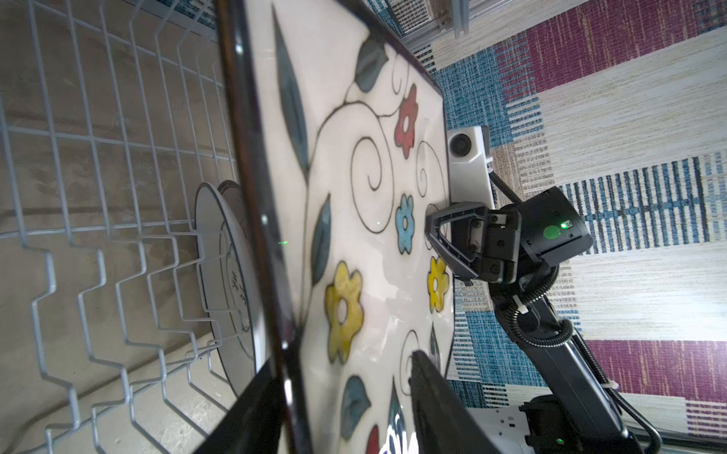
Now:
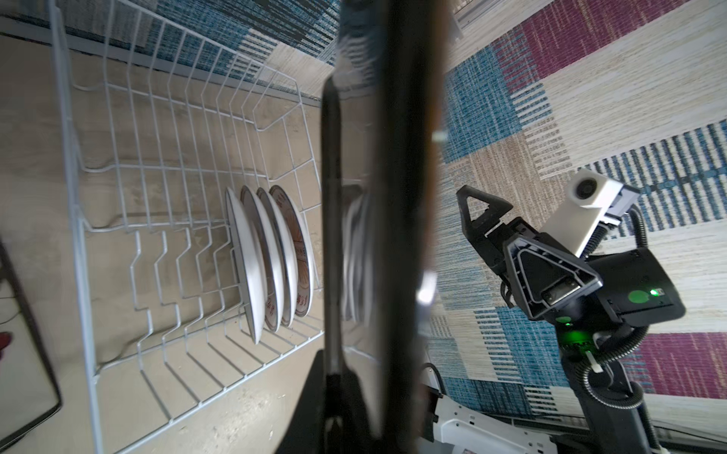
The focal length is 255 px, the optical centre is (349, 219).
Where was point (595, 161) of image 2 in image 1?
[575, 182]
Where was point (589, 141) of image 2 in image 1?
[572, 161]
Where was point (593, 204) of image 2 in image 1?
moved
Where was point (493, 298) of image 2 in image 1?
[464, 303]
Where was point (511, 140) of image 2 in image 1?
[501, 150]
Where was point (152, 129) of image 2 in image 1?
[73, 76]
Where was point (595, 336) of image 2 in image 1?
moved
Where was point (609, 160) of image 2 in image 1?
[587, 182]
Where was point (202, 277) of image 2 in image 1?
[155, 302]
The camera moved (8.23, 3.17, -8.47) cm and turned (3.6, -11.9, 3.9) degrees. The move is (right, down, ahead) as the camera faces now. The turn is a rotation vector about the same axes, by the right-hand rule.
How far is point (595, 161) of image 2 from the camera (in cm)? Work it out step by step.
In image 1: (575, 182)
Lens distortion: small
Without the rotation = (575, 182) rotated by (-3.6, 11.9, -3.9) degrees = (686, 170)
Shift in x = 686 − 595 = 91 px
Pixels from centre = 686 − 349 = 337 px
Depth = (focal length × move right − pixels from centre × move ahead) ÷ shift = (255 × 8.23 − 337 × (-8.47)) ÷ 91 = (2098.65 − (-2854.39)) ÷ 91 = 4953.04 ÷ 91 = 54.4 cm
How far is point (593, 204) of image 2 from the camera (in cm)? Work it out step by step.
In image 1: it moved, so can't triangulate
Depth by eye ≈ 25.1 cm
